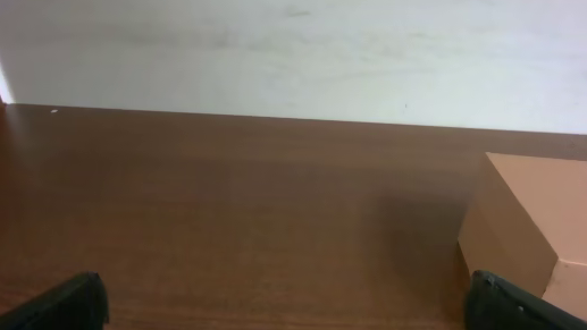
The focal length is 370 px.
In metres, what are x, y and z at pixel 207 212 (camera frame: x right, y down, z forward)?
(-0.092, 0.050, 0.392)

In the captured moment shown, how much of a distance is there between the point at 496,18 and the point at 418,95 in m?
0.151

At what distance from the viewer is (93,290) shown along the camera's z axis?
3.52 inches

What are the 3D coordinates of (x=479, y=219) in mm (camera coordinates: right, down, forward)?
(162, 47, 322)

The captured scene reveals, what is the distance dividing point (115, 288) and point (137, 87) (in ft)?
1.379

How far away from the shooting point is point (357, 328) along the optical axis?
28.0cm

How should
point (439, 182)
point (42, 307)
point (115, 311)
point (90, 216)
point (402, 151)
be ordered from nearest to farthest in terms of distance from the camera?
1. point (42, 307)
2. point (115, 311)
3. point (90, 216)
4. point (439, 182)
5. point (402, 151)

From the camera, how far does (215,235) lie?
36.1 centimetres

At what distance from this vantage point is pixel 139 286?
0.305 metres

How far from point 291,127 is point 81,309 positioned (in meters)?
0.508

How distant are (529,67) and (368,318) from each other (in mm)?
484

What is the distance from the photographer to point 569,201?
0.255 metres

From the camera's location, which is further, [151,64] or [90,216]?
[151,64]

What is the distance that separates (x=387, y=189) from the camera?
1.448ft

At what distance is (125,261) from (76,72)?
0.444 m

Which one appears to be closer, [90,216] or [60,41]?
[90,216]

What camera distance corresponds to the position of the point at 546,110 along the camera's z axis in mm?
589

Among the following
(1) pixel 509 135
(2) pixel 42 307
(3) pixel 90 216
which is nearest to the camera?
(2) pixel 42 307

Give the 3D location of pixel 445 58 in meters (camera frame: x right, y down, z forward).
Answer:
(0.232, -0.163, 0.561)

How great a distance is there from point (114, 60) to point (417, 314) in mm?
585

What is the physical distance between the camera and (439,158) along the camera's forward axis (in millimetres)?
514

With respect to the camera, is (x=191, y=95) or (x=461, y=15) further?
(x=191, y=95)

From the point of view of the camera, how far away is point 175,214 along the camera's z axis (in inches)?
15.19
